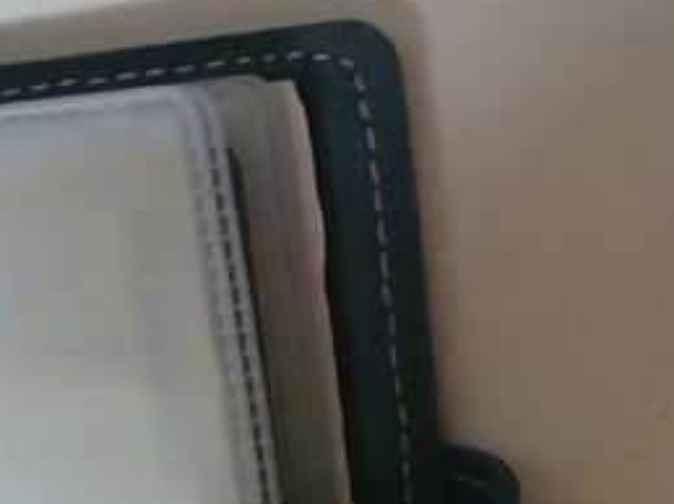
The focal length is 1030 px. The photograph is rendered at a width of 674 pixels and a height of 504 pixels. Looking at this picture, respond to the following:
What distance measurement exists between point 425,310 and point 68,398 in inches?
1.44

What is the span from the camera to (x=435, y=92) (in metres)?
0.096

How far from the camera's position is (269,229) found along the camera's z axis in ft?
0.320

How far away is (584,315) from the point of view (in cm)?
9.6

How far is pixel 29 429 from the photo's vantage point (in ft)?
0.344

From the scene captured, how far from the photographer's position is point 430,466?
0.099 metres

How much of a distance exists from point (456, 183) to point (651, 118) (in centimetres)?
1.9

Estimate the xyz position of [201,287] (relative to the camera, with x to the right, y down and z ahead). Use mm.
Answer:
(-13, 3, 97)

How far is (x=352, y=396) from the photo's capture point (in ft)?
0.327

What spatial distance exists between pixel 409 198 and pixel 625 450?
1.25 inches

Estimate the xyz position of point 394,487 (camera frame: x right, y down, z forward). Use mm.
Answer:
(6, 23, 100)

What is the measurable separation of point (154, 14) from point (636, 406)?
6.0cm

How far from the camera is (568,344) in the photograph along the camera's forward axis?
0.318 feet

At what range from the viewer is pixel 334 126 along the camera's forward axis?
0.097 meters

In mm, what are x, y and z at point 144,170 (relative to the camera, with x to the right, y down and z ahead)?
(-18, -8, 97)

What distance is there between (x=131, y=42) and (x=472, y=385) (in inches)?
1.87

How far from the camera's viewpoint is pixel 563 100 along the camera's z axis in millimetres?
93
